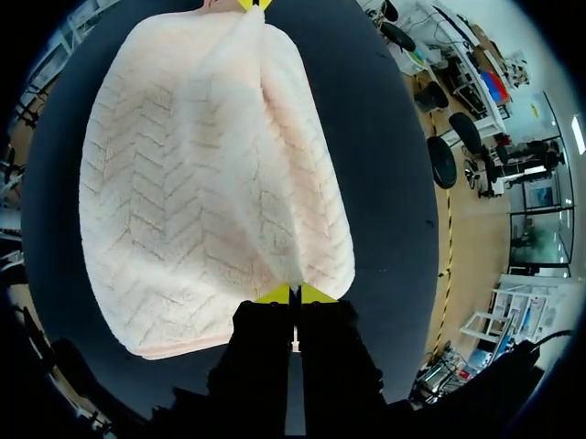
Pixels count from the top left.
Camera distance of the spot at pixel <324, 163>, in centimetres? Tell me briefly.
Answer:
Close to 14.5 cm.
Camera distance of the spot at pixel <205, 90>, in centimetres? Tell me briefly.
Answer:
Close to 12.2 cm.
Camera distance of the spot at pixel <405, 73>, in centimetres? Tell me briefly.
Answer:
Close to 125.0 cm.
